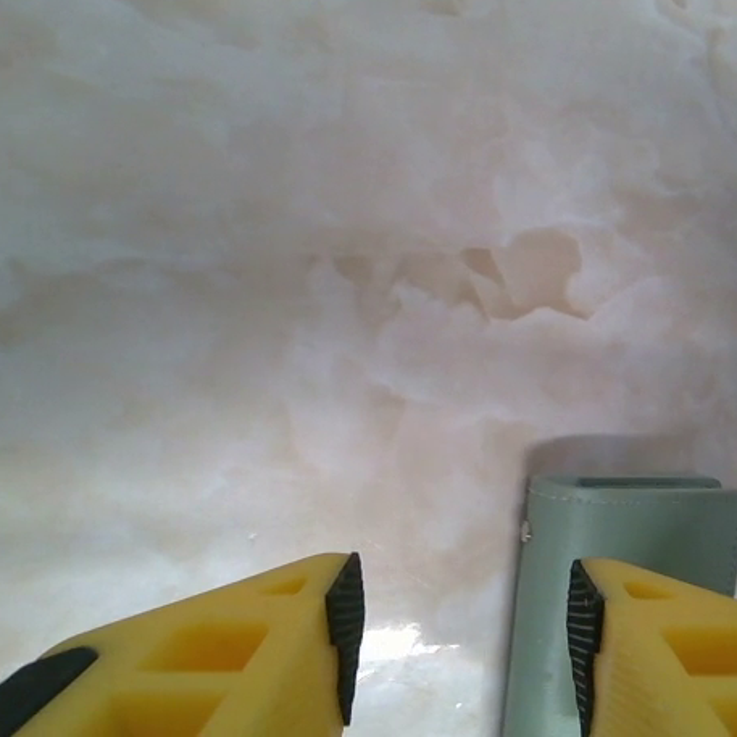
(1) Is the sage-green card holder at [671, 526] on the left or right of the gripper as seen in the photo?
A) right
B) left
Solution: A) right
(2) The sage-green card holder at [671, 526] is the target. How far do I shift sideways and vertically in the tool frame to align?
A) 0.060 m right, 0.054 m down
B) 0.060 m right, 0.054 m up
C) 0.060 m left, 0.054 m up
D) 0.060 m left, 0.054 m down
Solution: A) 0.060 m right, 0.054 m down
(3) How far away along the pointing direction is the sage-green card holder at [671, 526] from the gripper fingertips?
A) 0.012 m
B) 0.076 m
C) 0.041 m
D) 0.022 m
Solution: B) 0.076 m
